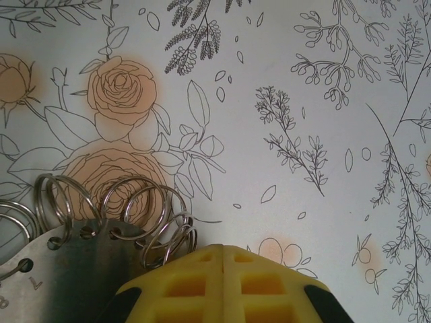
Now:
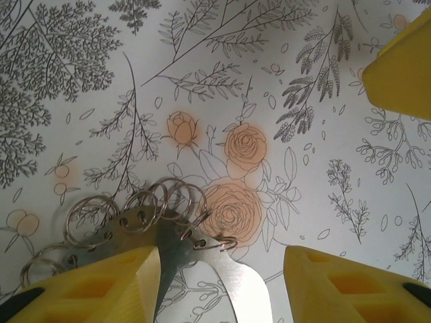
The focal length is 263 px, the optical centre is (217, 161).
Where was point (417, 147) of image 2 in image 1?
[370, 55]
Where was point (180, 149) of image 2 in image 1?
[8, 111]
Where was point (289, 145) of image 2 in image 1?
[191, 78]
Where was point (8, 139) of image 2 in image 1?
out of view
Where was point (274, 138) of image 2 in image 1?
[166, 72]
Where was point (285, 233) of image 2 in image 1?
[209, 206]
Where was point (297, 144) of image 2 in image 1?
[204, 74]
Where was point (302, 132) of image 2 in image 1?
[208, 57]
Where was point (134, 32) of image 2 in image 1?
out of view
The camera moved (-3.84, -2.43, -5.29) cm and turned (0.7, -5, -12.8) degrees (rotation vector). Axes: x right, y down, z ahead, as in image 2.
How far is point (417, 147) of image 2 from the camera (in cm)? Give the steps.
Match in image 1: (370, 55)
Lens distortion: small
Without the rotation = (370, 55) rotated by (-0.7, 5, 12.8) degrees = (423, 94)
Shift in y = 94 − 147 = -53 px
Pixels from centre = 94 − 161 = -67 px
Depth = (focal length × move down − pixels from centre × move ahead) / shift = (263 × (-2.43) − (-67) × (-5.29)) / (-53) = (-639.09 − 354.43) / (-53) = -993.52 / (-53) = 18.7 cm
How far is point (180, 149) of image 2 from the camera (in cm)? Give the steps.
Match in image 1: (8, 111)
Lens distortion: small
Without the rotation = (8, 111) rotated by (-0.7, 5, 12.8) degrees = (58, 77)
Shift in x = 58 − 180 = -122 px
Pixels from centre = 58 − 217 = -159 px
Depth = (focal length × move right − pixels from centre × move ahead) / shift = (263 × (-3.84) − (-159) × (-5.29)) / (-122) = (-1009.92 − 841.11) / (-122) = -1851.03 / (-122) = 15.2 cm
